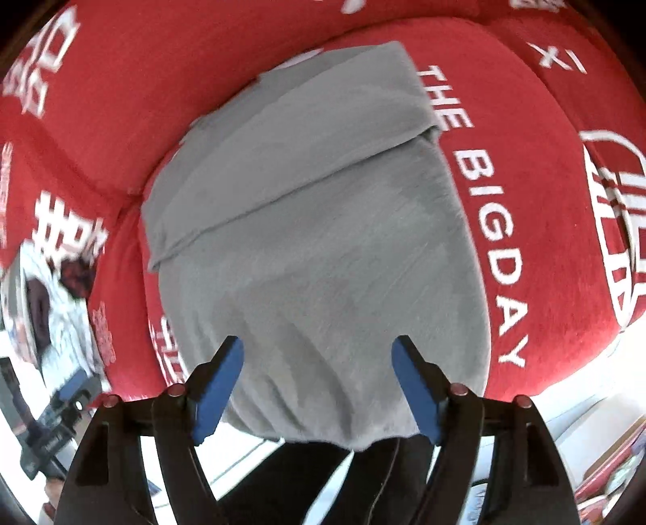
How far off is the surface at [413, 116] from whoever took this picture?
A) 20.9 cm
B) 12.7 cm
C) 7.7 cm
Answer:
A)
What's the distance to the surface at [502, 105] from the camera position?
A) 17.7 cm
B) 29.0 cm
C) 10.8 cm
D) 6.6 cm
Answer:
A)
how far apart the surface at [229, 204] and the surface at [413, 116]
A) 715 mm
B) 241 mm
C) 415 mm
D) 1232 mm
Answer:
B)
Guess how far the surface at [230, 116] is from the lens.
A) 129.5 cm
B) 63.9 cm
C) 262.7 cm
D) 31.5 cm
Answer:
D)
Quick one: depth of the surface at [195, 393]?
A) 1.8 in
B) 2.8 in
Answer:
B)
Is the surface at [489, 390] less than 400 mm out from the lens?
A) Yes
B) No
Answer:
A)
